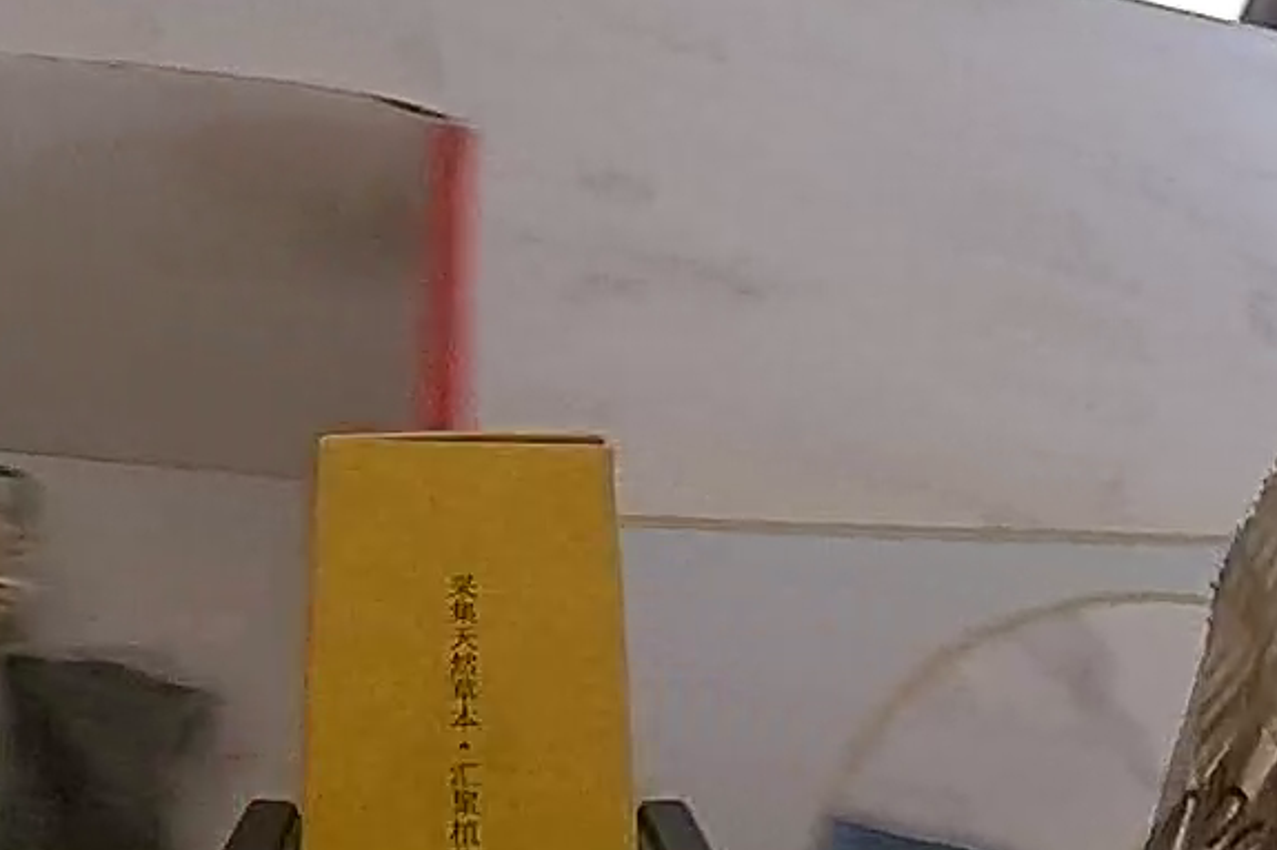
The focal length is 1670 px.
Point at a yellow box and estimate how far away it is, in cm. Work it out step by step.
Position in the image: (463, 824)
Edge pixels: (303, 811), (631, 811)
Size in the image = 631 − 303 = 328 px
Real size ≈ 2.8 cm
Distance from the camera = focal length × real size / size in the image = 1670 × 2.8 / 328 = 14.3 cm
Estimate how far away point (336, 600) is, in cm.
15.3
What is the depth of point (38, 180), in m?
0.33
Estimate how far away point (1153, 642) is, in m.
0.40
